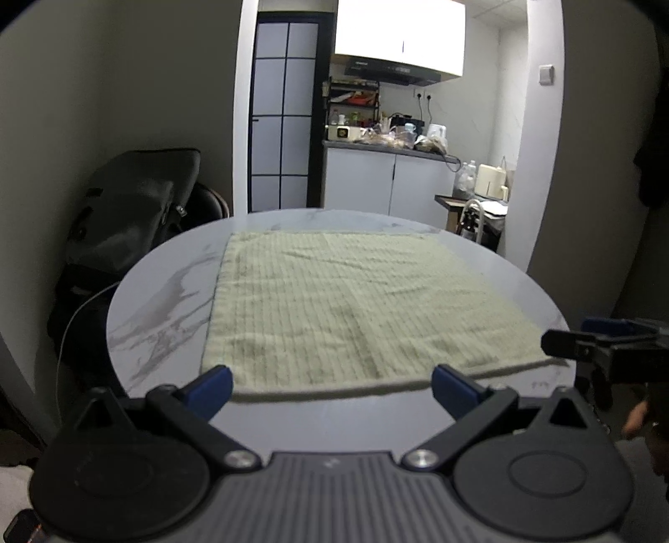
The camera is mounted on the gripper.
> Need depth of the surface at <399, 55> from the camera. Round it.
169 centimeters
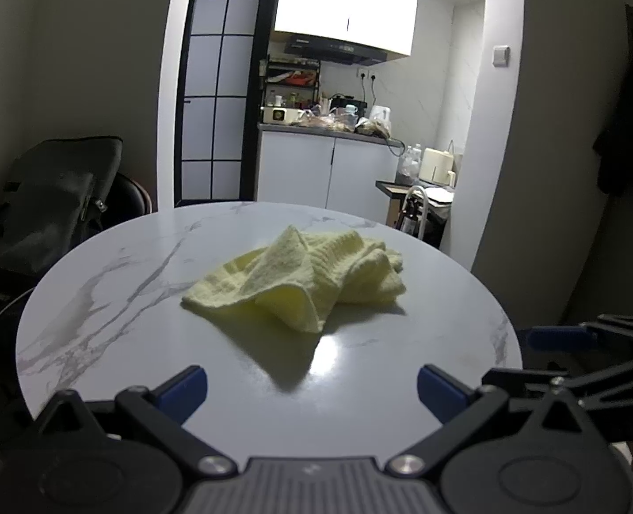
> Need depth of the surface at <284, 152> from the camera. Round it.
206 centimeters
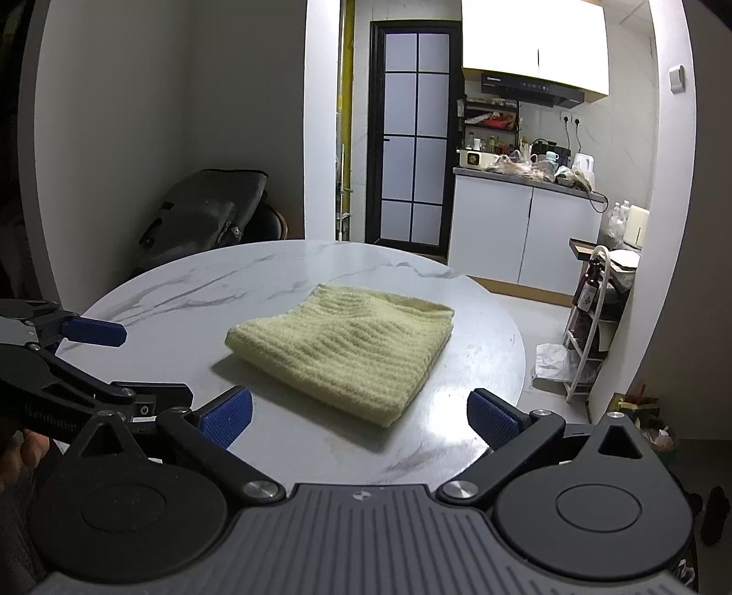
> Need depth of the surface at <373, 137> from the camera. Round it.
242 centimeters
